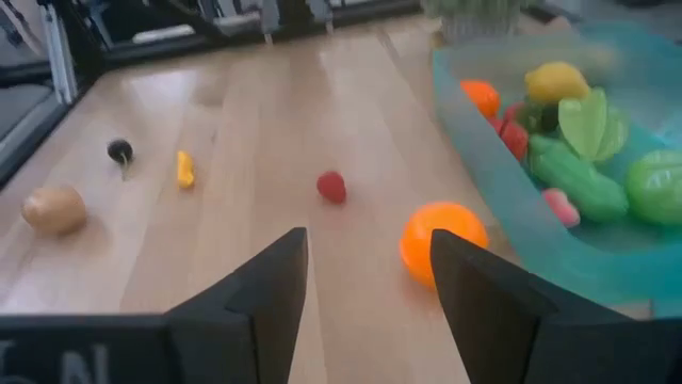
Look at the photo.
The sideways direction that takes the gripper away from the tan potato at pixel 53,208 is right.
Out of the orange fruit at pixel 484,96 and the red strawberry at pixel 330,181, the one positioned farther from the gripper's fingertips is the orange fruit.
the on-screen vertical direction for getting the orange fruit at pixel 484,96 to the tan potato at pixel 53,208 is down
